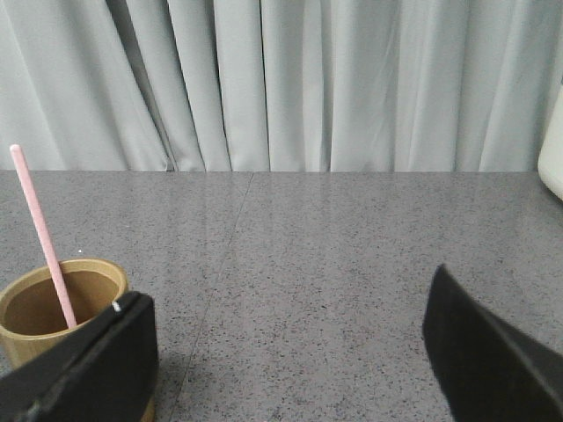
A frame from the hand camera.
Measured from the fingertips, the pale pink chopstick @ (18, 157) is 26.4 cm away.
